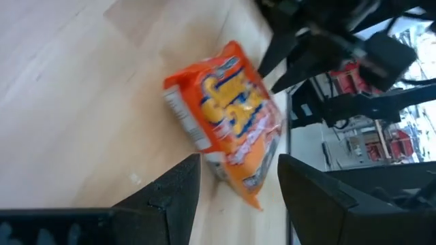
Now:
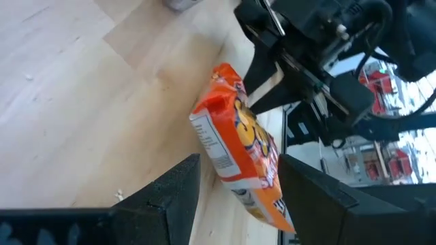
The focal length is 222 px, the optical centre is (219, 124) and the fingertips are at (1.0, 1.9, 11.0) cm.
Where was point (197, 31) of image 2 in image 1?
[196, 12]
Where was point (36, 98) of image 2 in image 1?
[39, 77]
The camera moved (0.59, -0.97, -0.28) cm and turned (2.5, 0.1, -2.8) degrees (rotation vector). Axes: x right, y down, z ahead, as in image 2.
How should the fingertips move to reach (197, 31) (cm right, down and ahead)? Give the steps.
Same point in image 1: (196, 12)
Lens distortion: small
Corrected for the turn = (196, 12) rotated by (-2.5, -0.1, 2.8) degrees = (201, 23)
Parallax in y = 23 − 31 = -8 px, too small to triangulate
Depth ≈ 24.7 cm
Right of the camera ≈ -2.5 cm
Down from the camera ≈ -10.5 cm
From the fingertips = (right, down, depth) − fingertips = (-2.5, -10.5, 24.7) − (1.0, 1.9, 11.0) = (-3.5, -12.4, 13.7) cm
Between the fingers? no
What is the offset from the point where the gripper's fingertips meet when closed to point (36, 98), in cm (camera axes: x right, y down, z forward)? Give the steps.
Same point in image 1: (39, 77)
Lens distortion: small
Corrected for the turn = (39, 77) rotated by (-2.5, -0.1, 2.8) degrees = (42, 78)
Parallax in y = 78 − 98 = -20 px
Pixels from centre = 78 − 124 = -46 px
Depth = (focal length × move down − pixels from centre × move ahead) ÷ parallax = (222 × (-0.97) − (-46) × (-0.28)) ÷ (-20) = (-215.34 − 12.88) ÷ (-20) = -228.22 ÷ (-20) = 11.4 cm
Right of the camera ≈ -9.6 cm
Down from the camera ≈ -1.4 cm
From the fingertips = (right, down, depth) − fingertips = (-9.6, -1.4, 11.4) − (1.0, 1.9, 11.0) = (-10.6, -3.3, 0.4) cm
Between the fingers? no
